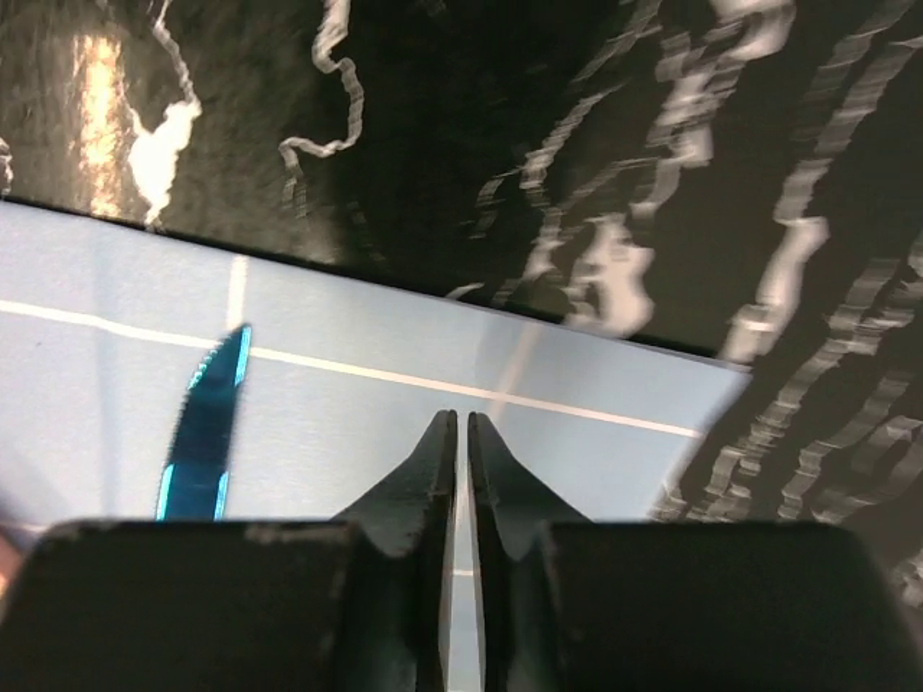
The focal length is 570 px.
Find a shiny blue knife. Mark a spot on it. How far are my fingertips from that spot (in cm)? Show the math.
Where the fingertips would meet: pixel (460, 426), depth ≈ 14.9 cm
Shiny blue knife: pixel (193, 482), depth ≈ 18.4 cm
Ahead = object depth - fingertip depth = 18.4 - 14.9 = 3.5 cm
Right of the fingertips ≈ -8.8 cm
Down from the fingertips ≈ 2.3 cm
Distance = sqrt(ahead^2 + right^2 + down^2) = sqrt(3.5^2 + (-8.8)^2 + 2.3^2) = 9.7 cm
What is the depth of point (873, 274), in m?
0.177
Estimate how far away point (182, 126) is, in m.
0.134
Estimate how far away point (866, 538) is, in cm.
24.1
